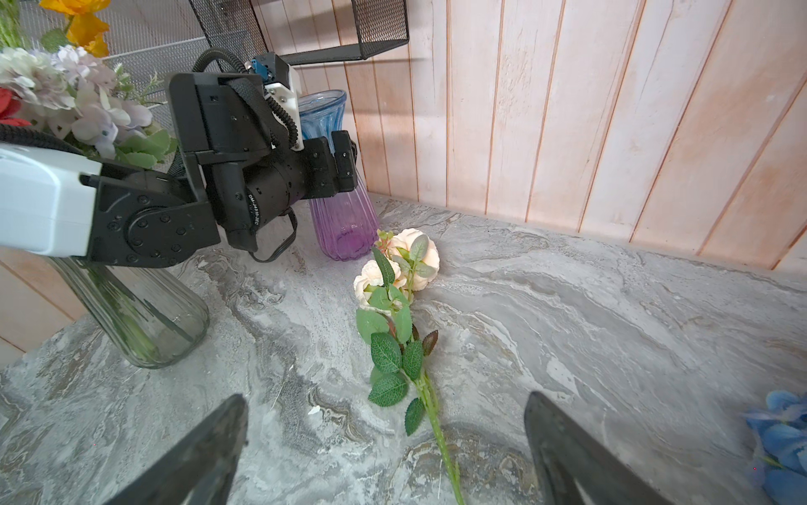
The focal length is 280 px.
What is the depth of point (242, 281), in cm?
47.7
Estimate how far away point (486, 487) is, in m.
0.227
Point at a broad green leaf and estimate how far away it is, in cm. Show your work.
Position in the image: (388, 393)
Opposite edges: (374, 403), (403, 378)
Size in pixels = sqrt((403 - 374)^2 + (403 - 378)^2) = 38 px
Real size: about 3.8 cm
Distance = focal length * real size / size in pixels = 280 * 3.8 / 38 = 28.0 cm
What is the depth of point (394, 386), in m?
0.295
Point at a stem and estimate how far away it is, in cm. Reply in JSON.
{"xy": [427, 395], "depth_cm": 27.5}
